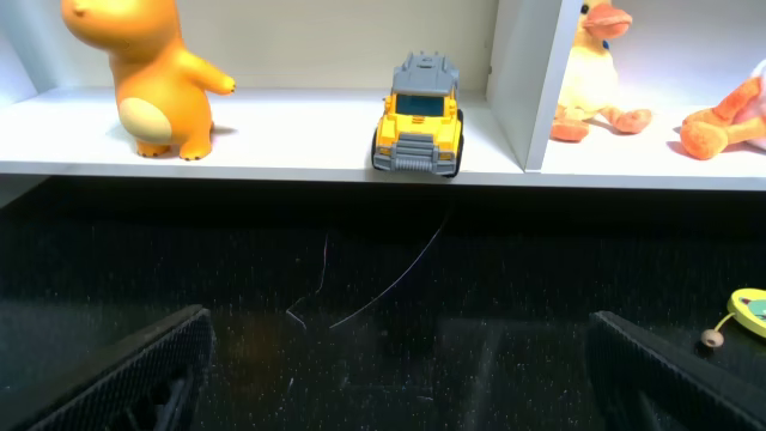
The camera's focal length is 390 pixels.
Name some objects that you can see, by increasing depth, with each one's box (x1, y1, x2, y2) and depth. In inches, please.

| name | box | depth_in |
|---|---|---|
| yellow toy truck | [371, 53, 464, 177] | 10.0 |
| orange dinosaur figurine | [61, 0, 236, 160] | 10.9 |
| orange dinosaur figurine | [681, 60, 766, 159] | 12.0 |
| white shelf | [539, 107, 766, 190] | 12.3 |
| white shelf | [0, 89, 522, 184] | 13.8 |
| yellow duck plush toy | [551, 0, 652, 142] | 14.0 |

